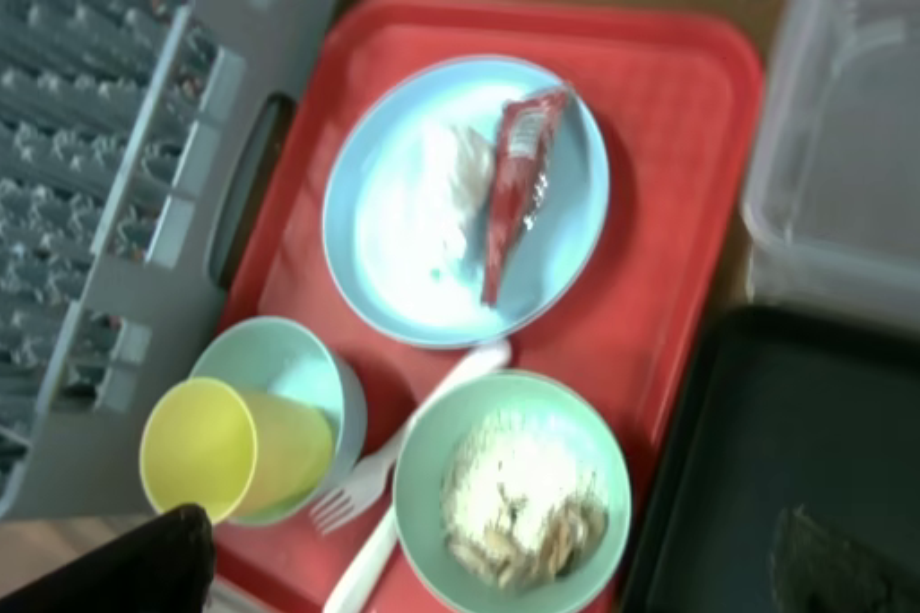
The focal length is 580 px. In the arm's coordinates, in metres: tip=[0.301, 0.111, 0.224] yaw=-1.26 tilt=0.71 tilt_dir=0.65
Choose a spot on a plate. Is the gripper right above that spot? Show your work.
Plate: pixel (418, 303)
Where the gripper would land: (610, 485)
Error right in the picture ≈ -0.115 m
Error up in the picture ≈ 0.107 m
Picture right, in the arm's axes = (cos(yaw), sin(yaw)) = (cos(-1.26), sin(-1.26)) = (0.306, -0.952)
Picture up, in the arm's axes = (-sin(yaw), cos(yaw)) = (0.952, 0.306)
Move = error right × picture right + error up × picture up = -0.115 × (0.306, -0.952) + 0.107 × (0.952, 0.306) = (0.067, 0.142) m
New position = tip + move = (0.301, 0.111) + (0.067, 0.142) = (0.368, 0.253) m
Distance to move = √(0.067² + 0.142²) = 0.157 m
Lined up (within 0.02 m)? 0.157 ≥ 0.02, so no
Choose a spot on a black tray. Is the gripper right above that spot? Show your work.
Black tray: pixel (893, 432)
Where the gripper would land: (610, 485)
Error right in the picture ≈ 0.132 m
Error up in the picture ≈ 0.025 m
Picture right, in the arm's axes = (cos(yaw), sin(yaw)) = (cos(-1.26), sin(-1.26)) = (0.306, -0.952)
Picture up, in the arm's axes = (-sin(yaw), cos(yaw)) = (0.952, 0.306)
Move = error right × picture right + error up × picture up = 0.132 × (0.306, -0.952) + 0.025 × (0.952, 0.306) = (0.064, -0.118) m
New position = tip + move = (0.301, 0.111) + (0.064, -0.118) = (0.365, -0.007) m
Distance to move = √(0.064² + (-0.118)²) = 0.134 m
Lined up (within 0.02 m)? 0.134 ≥ 0.02, so no
